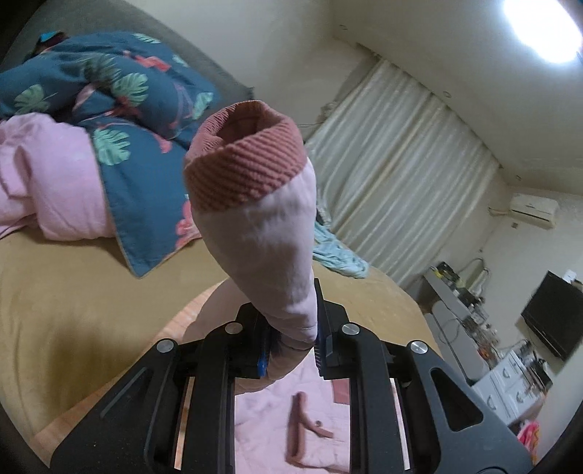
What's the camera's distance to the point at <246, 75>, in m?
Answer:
1.68 m
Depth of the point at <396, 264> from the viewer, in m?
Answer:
2.68 m
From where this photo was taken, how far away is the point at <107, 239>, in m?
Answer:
0.39 m
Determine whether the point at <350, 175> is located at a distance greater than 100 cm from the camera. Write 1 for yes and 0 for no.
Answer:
1
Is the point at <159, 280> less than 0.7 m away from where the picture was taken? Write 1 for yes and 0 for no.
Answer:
1
